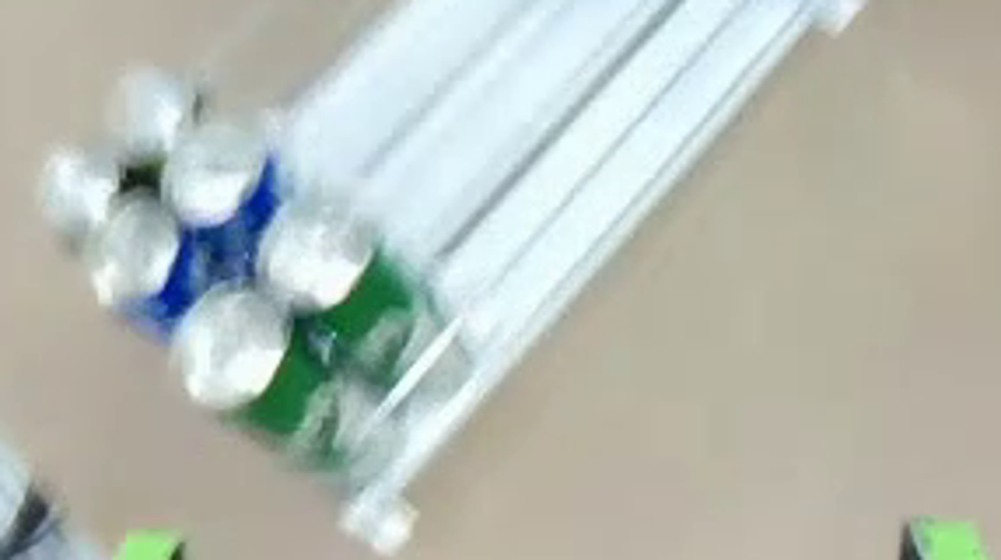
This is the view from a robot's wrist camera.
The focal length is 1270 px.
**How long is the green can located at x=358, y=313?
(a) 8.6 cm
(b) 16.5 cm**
a

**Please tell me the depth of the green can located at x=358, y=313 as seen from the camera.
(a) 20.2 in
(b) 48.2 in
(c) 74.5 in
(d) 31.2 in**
a

